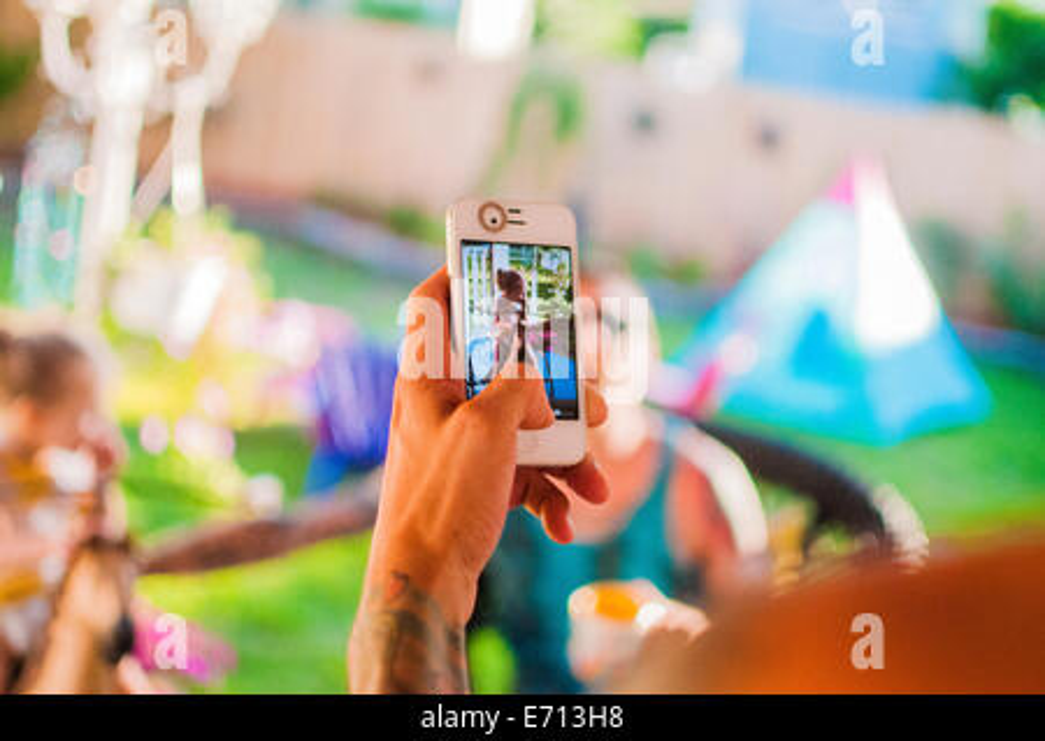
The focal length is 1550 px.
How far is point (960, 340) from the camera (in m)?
0.864
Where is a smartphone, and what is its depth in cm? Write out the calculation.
Pixel: (519, 310)
Opposite edges: (493, 200), (556, 465)
Apparent size = sqrt((556 - 493)**2 + (465 - 200)**2) = 272 px
True size ~ 11.6 cm
Distance = focal length * true size / apparent size = 1550 * 11.6 / 272 = 66.1 cm
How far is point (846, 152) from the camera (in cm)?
86.4
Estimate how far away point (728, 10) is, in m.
0.855
